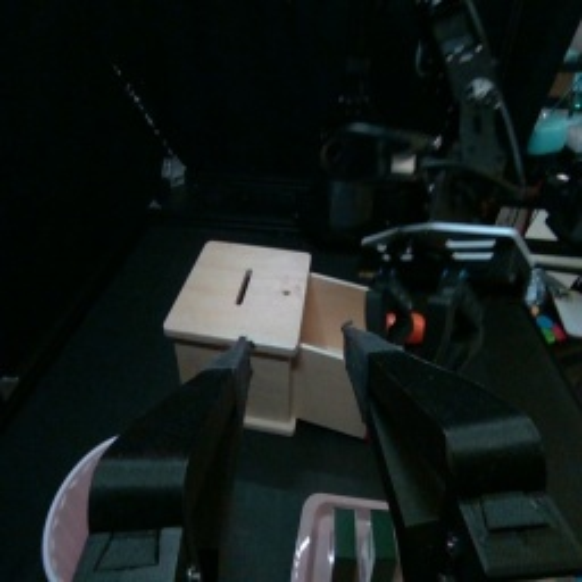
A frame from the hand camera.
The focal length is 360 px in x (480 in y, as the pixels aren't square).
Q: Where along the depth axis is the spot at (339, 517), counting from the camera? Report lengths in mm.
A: 336 millimeters
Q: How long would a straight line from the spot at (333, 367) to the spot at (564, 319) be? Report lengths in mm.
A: 759 millimeters
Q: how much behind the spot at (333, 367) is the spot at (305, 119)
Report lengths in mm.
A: 526 millimeters
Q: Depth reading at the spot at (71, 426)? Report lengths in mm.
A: 469 millimeters
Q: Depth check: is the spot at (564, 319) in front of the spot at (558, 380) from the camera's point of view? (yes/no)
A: No
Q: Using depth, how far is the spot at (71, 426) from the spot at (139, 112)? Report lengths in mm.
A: 607 millimeters
